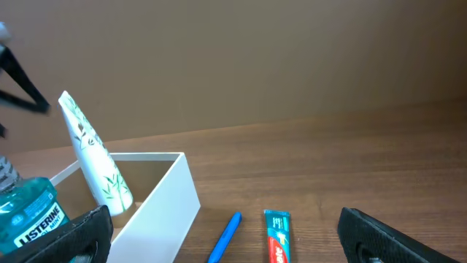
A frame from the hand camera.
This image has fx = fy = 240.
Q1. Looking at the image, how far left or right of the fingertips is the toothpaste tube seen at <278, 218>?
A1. 2.4 inches right

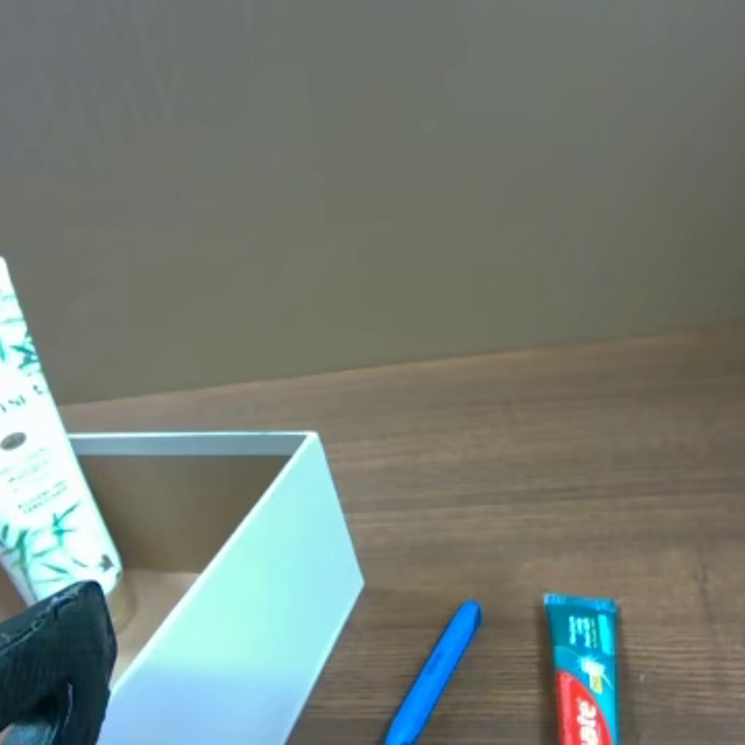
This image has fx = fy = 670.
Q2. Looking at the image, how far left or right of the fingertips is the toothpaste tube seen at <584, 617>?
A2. 2.4 inches right

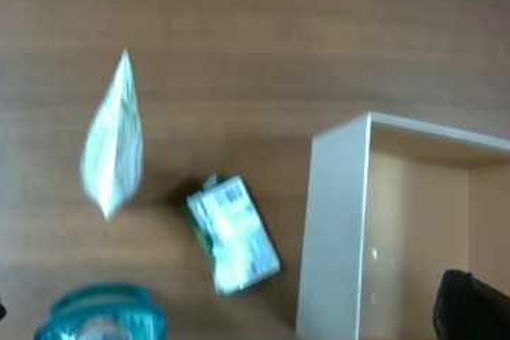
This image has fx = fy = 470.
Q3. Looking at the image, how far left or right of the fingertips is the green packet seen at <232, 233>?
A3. 0.6 inches right

